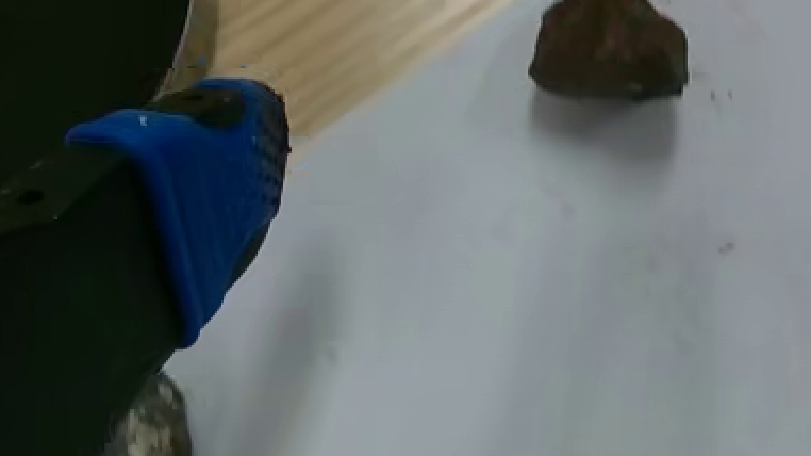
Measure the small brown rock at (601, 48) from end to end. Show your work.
Actual size ≈ 2.2 cm
Edges: (559, 4), (650, 99)
Apparent size = sqrt((650 - 559)^2 + (99 - 4)^2) = 132 px
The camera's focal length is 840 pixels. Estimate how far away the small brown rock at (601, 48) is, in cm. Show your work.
Depth = focal length * actual size / apparent size = 840 * 2.2 / 132 = 14.0 cm
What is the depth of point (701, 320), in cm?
14.0
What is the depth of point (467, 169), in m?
0.147
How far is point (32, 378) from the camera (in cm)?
7.3
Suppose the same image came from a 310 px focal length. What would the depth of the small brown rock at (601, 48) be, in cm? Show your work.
Depth = focal length * actual size / apparent size = 310 * 2.2 / 132 = 5.2 cm
